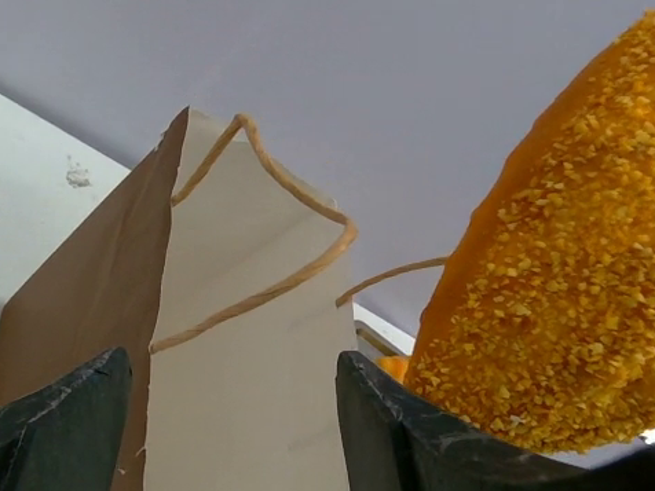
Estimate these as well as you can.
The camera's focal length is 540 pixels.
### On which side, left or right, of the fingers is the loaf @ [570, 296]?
right

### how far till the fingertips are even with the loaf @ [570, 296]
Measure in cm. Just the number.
1.2

